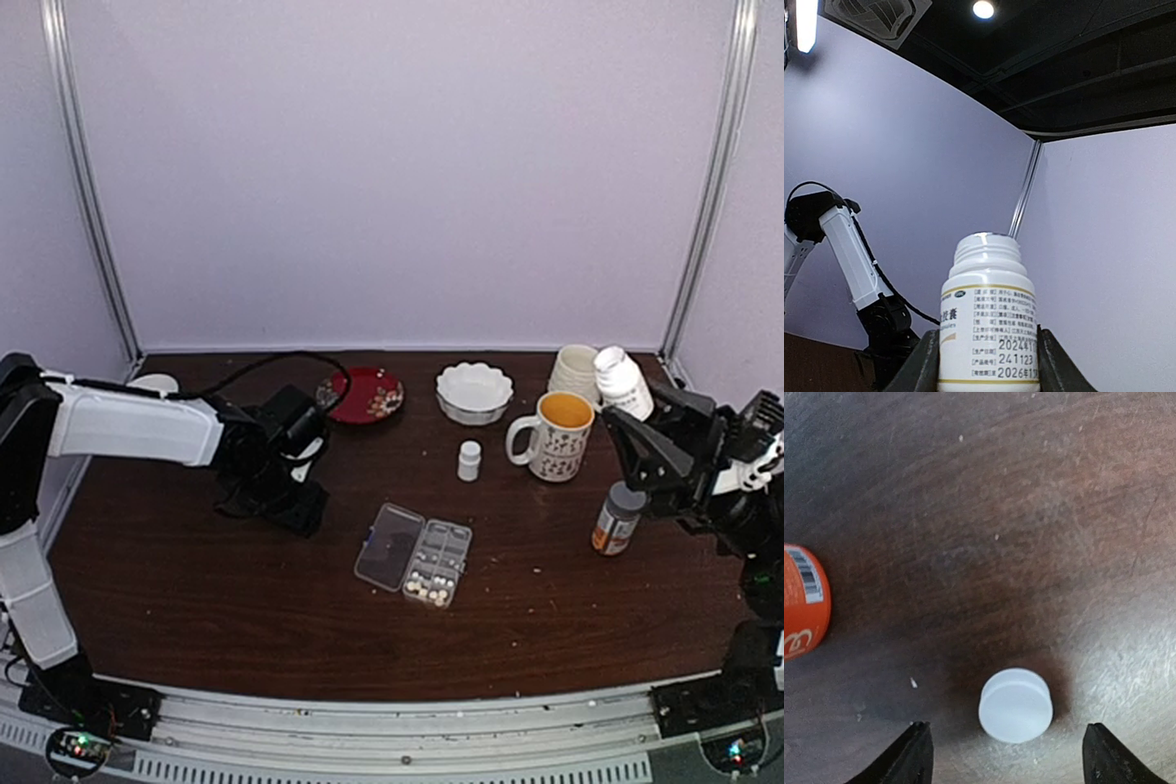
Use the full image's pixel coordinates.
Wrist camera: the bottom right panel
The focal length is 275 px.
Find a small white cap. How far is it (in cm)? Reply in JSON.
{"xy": [1014, 704], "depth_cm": 9.7}
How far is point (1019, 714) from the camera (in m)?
0.097
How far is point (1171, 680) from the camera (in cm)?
10.8
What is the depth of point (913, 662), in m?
0.110
